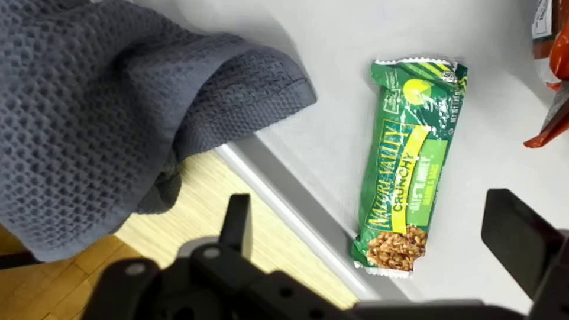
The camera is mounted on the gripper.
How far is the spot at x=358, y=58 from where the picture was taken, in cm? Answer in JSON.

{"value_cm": 24.0}

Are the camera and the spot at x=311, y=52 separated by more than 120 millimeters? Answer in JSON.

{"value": true}

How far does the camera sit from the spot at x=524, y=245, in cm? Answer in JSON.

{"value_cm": 12.9}

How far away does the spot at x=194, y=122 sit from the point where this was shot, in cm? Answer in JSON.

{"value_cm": 24.0}

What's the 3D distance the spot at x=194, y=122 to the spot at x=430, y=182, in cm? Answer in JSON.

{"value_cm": 13.4}

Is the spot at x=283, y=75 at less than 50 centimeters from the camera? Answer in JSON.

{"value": true}

